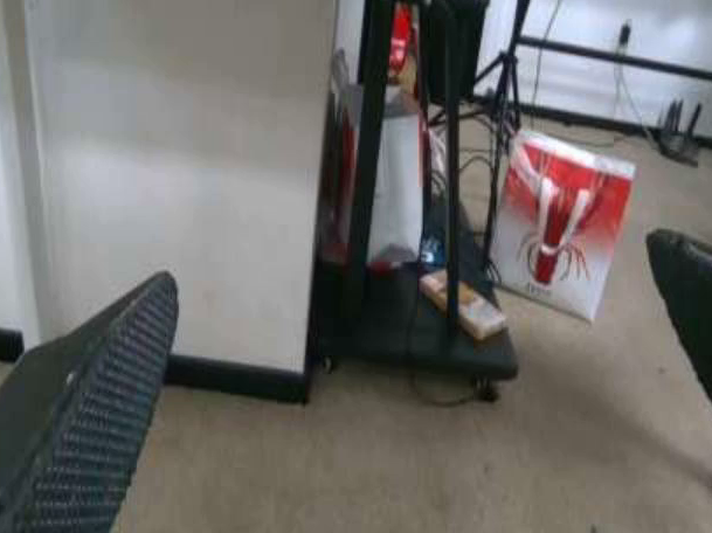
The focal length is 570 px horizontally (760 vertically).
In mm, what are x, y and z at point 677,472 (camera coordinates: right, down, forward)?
(593, 284, 1050)

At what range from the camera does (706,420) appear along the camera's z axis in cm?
118.6

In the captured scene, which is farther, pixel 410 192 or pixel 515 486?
pixel 410 192

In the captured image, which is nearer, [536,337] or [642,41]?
[536,337]

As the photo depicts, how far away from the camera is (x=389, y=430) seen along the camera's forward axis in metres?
1.014

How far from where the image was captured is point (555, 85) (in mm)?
2858

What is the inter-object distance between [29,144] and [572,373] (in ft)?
3.506

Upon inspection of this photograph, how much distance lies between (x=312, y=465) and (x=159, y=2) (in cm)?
57.7

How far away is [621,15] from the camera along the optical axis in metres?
2.768

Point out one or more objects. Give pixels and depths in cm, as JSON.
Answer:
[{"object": "red-and-white bag", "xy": [559, 221], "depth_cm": 135.2}]

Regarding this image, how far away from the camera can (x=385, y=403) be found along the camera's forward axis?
3.495 feet

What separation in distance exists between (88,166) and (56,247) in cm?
12.6

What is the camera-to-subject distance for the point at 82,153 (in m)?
0.872

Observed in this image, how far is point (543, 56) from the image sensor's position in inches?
110.48

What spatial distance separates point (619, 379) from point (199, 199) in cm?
93.2

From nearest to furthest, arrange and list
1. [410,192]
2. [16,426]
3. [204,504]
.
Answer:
1. [16,426]
2. [204,504]
3. [410,192]

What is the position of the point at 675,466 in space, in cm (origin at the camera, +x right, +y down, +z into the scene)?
(59.8, 28.1, 106.6)

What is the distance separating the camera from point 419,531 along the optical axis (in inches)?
34.09
